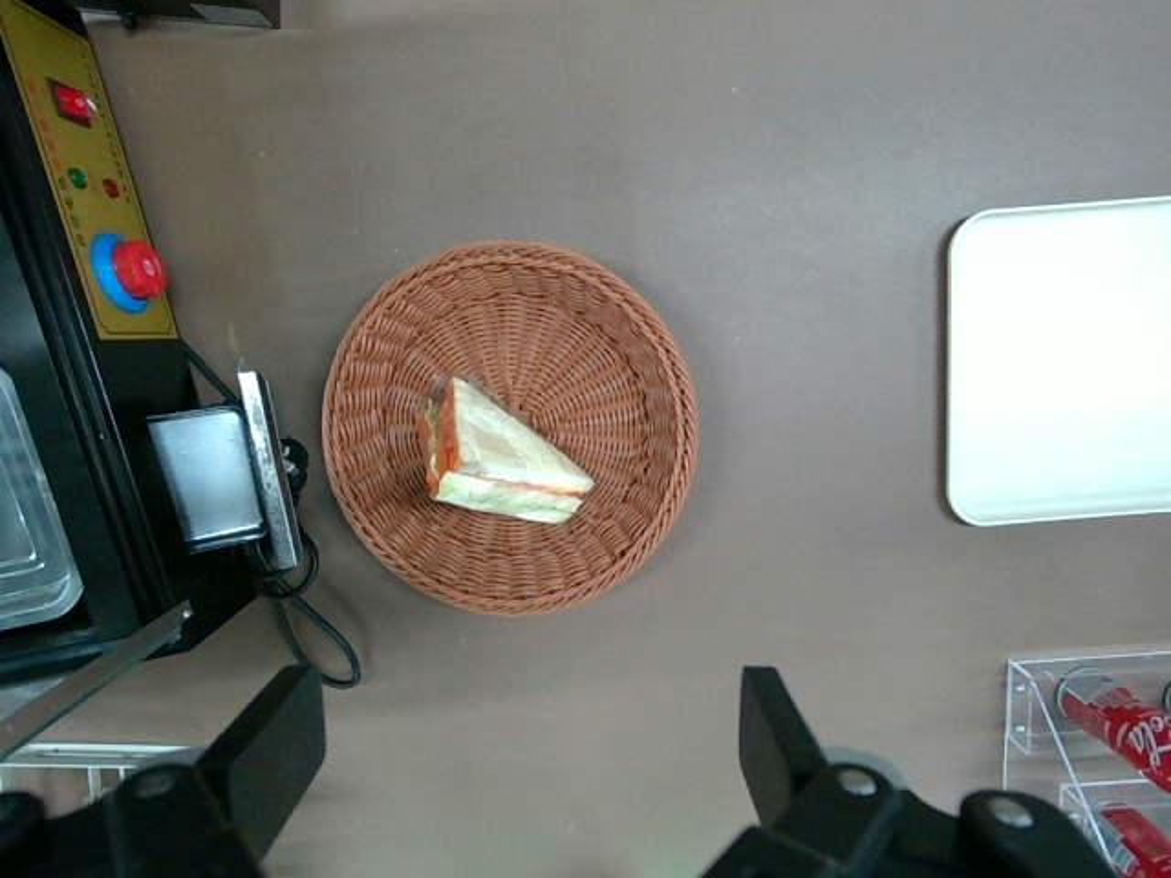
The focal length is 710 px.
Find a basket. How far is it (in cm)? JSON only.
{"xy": [604, 348], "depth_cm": 58.0}
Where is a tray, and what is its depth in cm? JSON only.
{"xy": [1062, 366], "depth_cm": 59.6}
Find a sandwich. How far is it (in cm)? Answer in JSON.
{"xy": [504, 458], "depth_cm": 50.9}
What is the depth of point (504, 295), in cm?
57.1
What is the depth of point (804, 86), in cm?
56.1
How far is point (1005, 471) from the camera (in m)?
0.610
